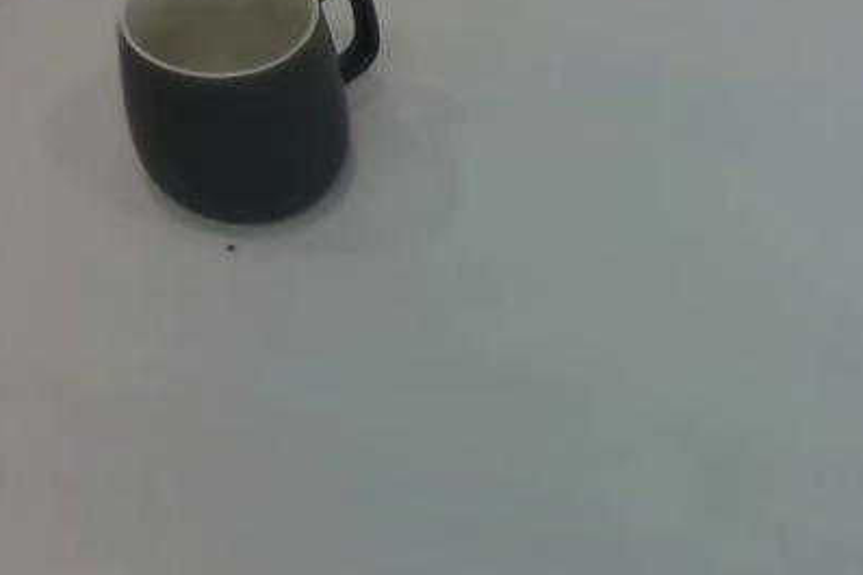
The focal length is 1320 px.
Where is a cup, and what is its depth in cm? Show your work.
Location: (228, 133)
Edges: (121, 74), (345, 100)
Span in pixels = sqrt((345 - 121)^2 + (100 - 74)^2) = 226 px
True span ≈ 9.2 cm
Depth = focal length * true span / span in pixels = 1320 * 9.2 / 226 = 53.7 cm
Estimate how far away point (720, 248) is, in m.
0.61
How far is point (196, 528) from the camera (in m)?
0.52
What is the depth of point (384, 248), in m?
0.59
